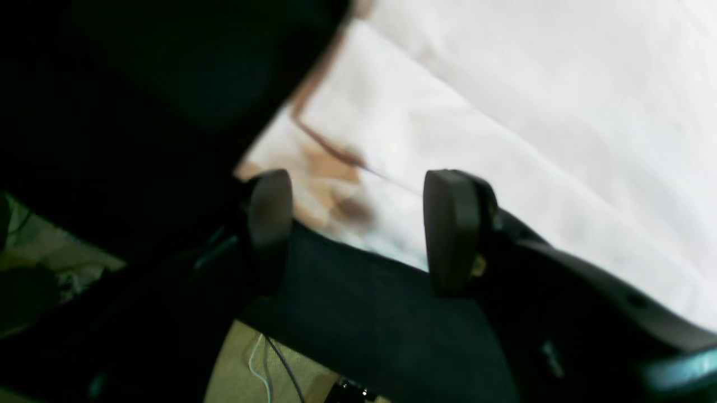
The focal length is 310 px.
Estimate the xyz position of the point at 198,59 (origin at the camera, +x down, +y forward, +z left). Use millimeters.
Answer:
(-73, 151, 83)

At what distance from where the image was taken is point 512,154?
16.4cm

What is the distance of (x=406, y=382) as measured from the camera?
16.1 cm

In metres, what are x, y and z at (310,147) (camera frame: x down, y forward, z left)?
(-0.029, 0.153, 0.027)

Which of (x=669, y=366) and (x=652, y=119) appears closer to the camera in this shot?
(x=669, y=366)

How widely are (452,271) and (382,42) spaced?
0.125 meters

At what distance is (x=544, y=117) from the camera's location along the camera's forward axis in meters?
0.166

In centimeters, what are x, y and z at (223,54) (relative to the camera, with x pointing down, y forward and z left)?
(-7.5, 15.1, 7.0)

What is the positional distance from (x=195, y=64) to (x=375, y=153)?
0.100 meters

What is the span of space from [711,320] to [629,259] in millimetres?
71

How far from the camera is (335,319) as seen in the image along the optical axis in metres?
0.155

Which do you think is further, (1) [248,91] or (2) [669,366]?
(1) [248,91]

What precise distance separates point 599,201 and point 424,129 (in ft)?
0.356

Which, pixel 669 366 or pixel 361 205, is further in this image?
pixel 361 205

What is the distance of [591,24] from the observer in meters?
0.169

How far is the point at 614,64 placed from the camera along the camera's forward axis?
6.73 inches

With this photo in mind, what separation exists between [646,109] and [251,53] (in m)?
0.222

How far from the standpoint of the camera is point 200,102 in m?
0.150

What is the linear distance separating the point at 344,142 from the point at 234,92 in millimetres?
60

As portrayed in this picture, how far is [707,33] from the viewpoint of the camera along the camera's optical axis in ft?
0.588

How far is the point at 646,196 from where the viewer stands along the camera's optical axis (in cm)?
17.5
